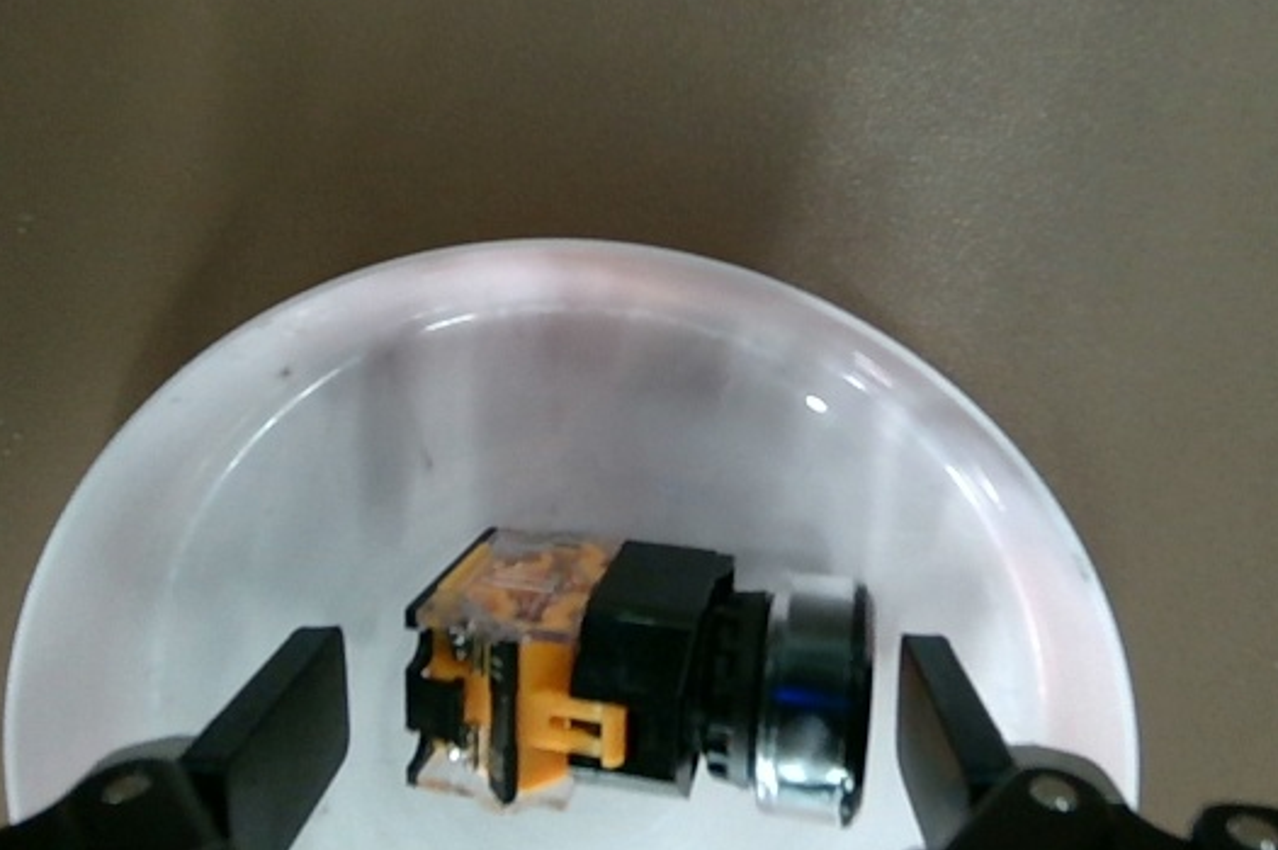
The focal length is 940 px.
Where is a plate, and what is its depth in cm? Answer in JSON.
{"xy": [615, 389], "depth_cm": 15.7}
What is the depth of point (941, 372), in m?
0.16
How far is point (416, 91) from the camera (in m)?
0.15
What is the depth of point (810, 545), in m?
0.16
